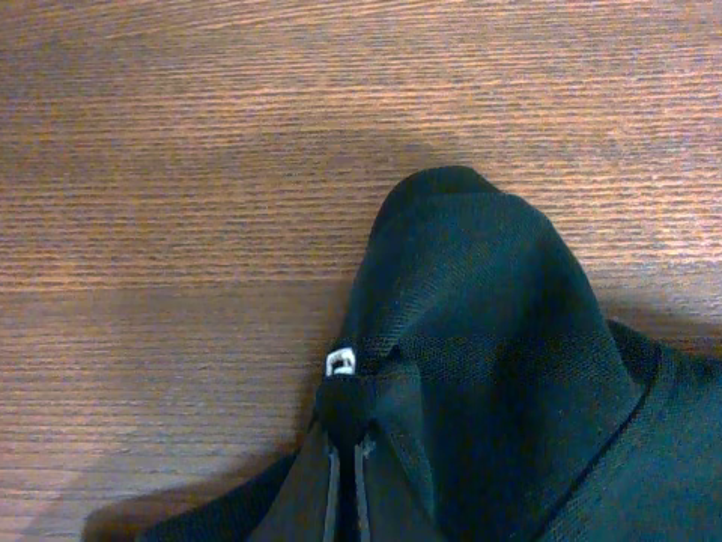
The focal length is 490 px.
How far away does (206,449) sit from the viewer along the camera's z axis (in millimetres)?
172

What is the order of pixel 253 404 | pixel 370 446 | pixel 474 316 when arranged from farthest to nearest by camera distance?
pixel 253 404 > pixel 474 316 > pixel 370 446

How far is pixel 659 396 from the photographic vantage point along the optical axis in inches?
5.87

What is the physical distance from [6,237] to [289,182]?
10.8cm

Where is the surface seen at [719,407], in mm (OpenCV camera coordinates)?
(111, 42, 151)

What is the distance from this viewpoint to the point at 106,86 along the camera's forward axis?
173mm

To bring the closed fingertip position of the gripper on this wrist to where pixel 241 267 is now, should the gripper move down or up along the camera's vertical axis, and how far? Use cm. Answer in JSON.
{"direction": "up", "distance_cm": 3.5}

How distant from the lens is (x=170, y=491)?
17.3 centimetres

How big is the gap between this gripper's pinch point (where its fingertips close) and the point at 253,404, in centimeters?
8.5

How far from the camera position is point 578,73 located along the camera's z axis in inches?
6.37

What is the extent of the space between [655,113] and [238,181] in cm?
14.1

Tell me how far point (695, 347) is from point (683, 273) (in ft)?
0.080

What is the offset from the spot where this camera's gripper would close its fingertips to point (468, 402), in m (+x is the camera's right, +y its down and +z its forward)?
(0.037, 0.008, 0.060)

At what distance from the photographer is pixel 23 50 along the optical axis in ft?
0.575

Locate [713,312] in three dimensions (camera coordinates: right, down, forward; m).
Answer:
(0.115, 0.014, 0.160)

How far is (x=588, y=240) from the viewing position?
162 millimetres

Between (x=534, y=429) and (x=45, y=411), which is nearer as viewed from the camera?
(x=534, y=429)

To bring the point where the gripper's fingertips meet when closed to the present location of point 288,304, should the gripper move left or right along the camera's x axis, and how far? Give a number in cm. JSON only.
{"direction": "left", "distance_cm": 2.3}

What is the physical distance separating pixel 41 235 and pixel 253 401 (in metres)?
0.099

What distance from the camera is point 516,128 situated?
16.3 centimetres

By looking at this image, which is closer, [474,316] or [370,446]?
[370,446]

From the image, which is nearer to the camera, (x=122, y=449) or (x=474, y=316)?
(x=474, y=316)

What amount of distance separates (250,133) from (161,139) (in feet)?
0.107

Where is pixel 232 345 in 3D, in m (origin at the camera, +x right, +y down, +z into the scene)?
(-0.045, 0.026, 0.171)

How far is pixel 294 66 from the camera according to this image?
16.8 cm

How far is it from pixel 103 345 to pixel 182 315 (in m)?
0.032

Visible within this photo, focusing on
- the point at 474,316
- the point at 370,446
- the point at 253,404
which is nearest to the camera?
the point at 370,446
